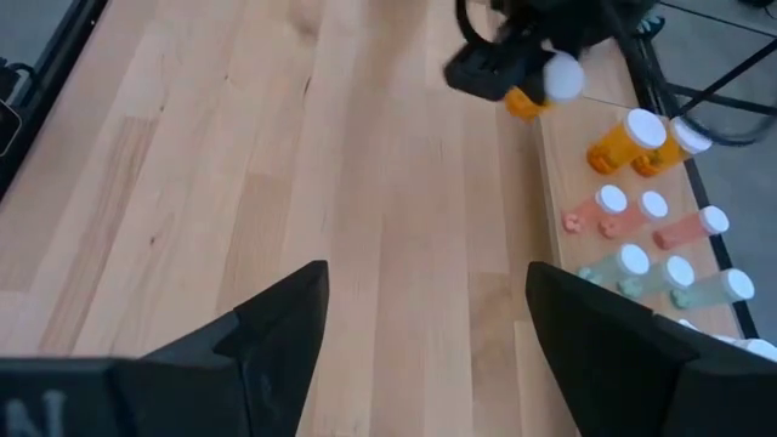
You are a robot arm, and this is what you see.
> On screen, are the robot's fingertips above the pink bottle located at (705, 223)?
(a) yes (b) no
b
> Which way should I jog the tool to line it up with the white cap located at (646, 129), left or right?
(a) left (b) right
b
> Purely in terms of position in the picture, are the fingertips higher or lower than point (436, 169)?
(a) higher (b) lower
b
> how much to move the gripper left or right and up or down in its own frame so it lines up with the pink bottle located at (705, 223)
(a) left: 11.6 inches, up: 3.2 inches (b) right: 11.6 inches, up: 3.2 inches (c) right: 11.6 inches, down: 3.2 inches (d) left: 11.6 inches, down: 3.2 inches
c
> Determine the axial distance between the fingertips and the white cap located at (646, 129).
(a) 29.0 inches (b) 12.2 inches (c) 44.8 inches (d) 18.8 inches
b
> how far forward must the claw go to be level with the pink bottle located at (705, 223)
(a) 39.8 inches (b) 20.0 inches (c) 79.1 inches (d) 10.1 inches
d
